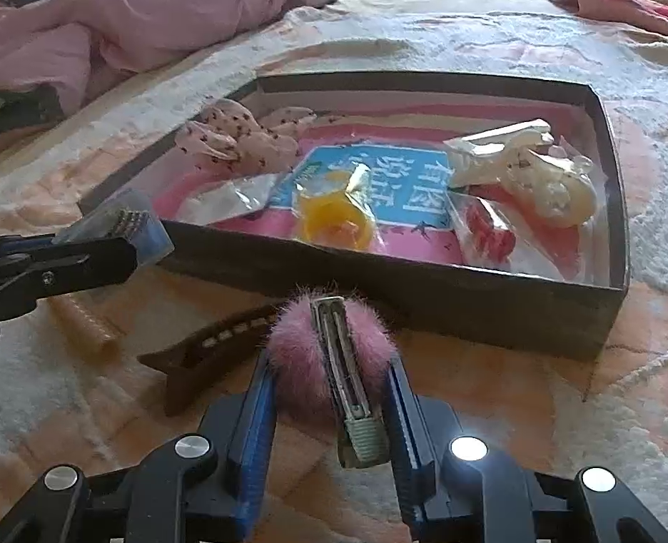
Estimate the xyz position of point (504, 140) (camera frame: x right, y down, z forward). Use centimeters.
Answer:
(10.1, -7.7, 23.7)

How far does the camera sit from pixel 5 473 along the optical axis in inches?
5.69

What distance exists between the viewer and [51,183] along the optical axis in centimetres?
40.7

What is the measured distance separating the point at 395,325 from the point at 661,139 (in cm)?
28.3

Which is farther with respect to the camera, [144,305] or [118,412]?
[144,305]

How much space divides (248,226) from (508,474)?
8.50 inches

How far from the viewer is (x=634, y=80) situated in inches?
14.22

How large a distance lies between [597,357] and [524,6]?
759 mm

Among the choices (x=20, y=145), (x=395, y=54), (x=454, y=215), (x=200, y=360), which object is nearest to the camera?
(x=200, y=360)

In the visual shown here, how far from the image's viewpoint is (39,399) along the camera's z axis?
0.574 ft

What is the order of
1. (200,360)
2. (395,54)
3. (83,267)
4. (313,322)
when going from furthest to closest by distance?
(395,54)
(200,360)
(83,267)
(313,322)

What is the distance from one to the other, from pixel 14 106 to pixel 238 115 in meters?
0.593

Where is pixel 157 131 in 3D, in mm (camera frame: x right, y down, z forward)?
(-199, -157, 449)

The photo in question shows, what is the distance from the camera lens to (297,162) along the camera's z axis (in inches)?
12.24

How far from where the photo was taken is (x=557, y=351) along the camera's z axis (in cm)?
15.5

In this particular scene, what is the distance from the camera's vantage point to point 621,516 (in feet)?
0.173

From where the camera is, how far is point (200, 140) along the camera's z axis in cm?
28.0

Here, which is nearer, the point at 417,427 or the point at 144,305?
the point at 417,427

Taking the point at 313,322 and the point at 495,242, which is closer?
the point at 313,322

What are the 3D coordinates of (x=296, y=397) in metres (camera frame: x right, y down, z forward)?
(-0.009, 0.030, 0.103)

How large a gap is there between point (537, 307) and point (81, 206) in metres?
0.264

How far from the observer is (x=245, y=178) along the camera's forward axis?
268 mm

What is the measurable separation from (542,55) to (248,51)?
444 millimetres
